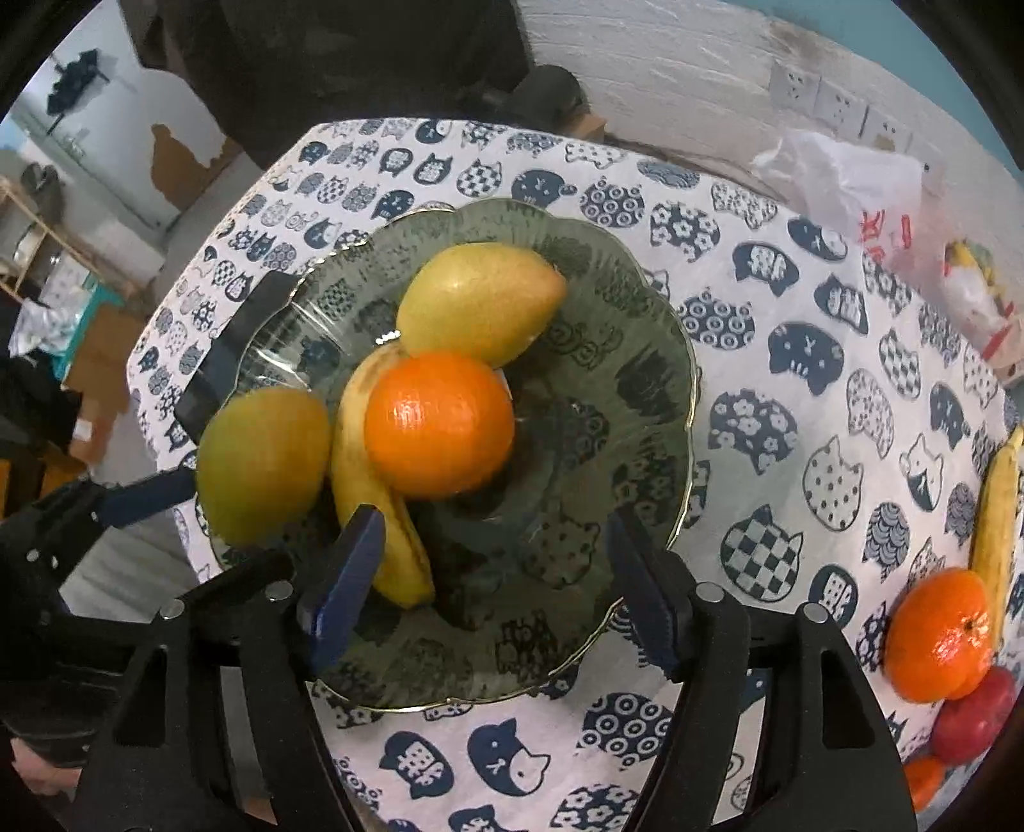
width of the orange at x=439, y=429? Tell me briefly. Somewhere near 2.4 inches.
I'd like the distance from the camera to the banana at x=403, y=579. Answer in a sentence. It's 6.1 inches away.
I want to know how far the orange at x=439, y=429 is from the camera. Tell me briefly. Estimated at 5.6 inches.
